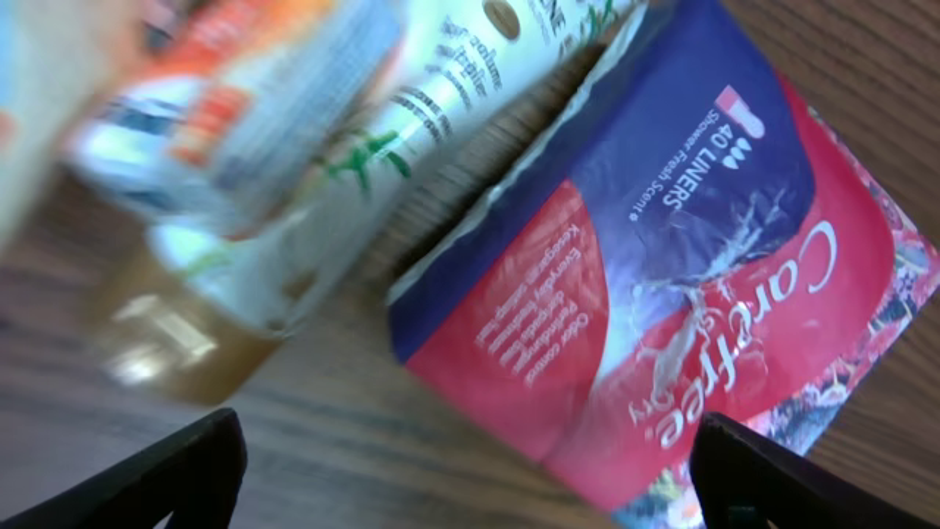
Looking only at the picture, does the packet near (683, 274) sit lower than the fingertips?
No.
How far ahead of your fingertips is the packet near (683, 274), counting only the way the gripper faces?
Something like 37 millimeters.
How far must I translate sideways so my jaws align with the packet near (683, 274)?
55 millimeters right, more or less.
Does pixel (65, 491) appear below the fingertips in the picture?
Yes.
